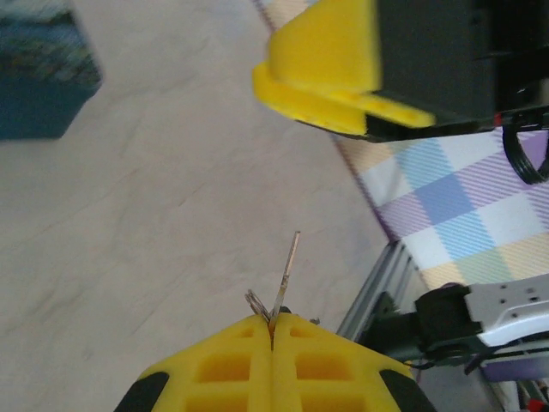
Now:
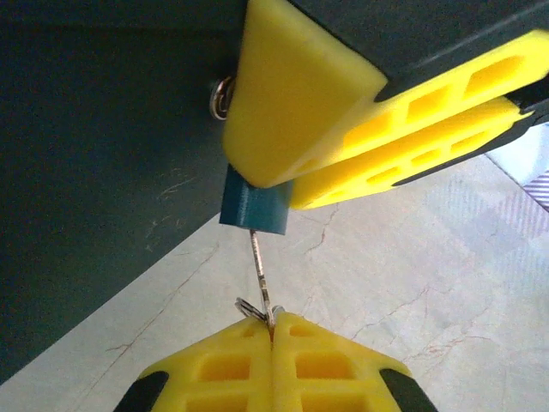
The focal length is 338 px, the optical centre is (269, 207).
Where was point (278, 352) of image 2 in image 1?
on the gripper
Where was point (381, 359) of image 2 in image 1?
on the gripper
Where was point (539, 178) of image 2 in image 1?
[388, 203]
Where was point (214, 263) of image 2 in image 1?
[106, 200]
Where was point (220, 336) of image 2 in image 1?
on the gripper
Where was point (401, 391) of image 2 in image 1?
on the gripper
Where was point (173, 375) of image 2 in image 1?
on the gripper
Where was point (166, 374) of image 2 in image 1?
on the gripper
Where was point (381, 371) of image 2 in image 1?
on the gripper
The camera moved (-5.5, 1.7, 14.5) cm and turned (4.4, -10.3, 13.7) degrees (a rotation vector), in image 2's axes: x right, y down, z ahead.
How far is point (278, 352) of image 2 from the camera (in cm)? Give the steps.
In image 1: it moves with the camera, so can't triangulate
Estimated depth ≈ 7.0 cm
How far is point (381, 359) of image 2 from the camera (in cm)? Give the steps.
In image 1: it moves with the camera, so can't triangulate
Estimated depth ≈ 6.7 cm
